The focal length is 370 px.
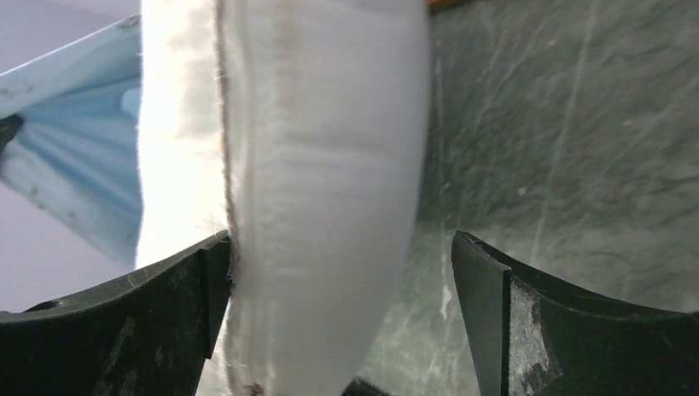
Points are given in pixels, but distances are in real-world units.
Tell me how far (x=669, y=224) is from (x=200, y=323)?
26.1 cm

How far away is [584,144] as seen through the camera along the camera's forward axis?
275 millimetres

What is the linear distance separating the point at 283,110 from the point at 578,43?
27.5 centimetres

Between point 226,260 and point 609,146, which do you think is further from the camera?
point 609,146

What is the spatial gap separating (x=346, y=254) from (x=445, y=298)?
0.290 m

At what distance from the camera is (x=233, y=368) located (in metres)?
0.145

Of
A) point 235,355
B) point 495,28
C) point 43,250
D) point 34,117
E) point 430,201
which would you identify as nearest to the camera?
point 235,355

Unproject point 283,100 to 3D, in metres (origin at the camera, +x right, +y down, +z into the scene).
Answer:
(-0.024, -0.035, 0.135)

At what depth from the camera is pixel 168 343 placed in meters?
0.096

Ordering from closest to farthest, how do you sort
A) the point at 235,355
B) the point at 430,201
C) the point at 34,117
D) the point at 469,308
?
the point at 469,308, the point at 235,355, the point at 34,117, the point at 430,201

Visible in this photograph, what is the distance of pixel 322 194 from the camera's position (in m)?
0.141

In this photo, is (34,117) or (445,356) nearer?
(34,117)

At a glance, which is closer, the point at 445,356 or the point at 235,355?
the point at 235,355

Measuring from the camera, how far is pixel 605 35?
269mm

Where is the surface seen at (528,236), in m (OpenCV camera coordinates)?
(0.153, 0.033, 0.311)

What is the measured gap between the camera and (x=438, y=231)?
1.417 feet

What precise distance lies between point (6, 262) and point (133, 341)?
2.705ft

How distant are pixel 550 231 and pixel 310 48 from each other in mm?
249

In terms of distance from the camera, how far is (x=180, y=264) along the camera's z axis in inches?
4.14

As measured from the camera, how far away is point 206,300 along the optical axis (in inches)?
4.67

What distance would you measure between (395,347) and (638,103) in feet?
1.259

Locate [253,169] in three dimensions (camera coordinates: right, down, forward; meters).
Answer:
(-0.035, -0.010, 0.136)

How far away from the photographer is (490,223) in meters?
0.356
